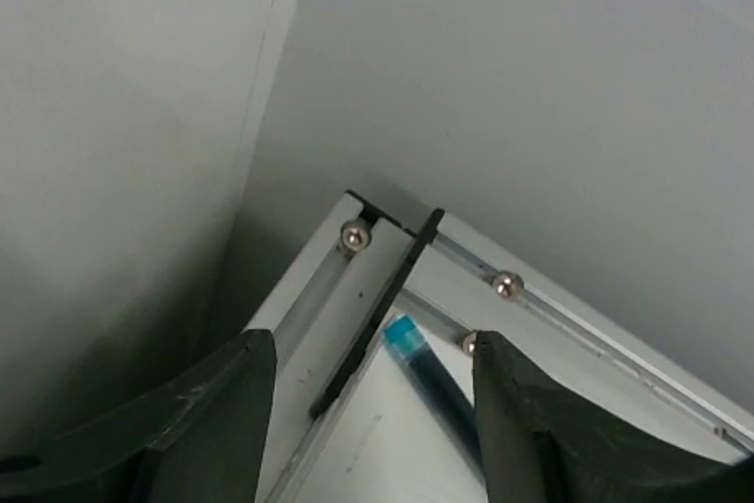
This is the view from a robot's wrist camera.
**from the fingertips, is the blue pen located at (404, 338) under 10 cm away**
yes

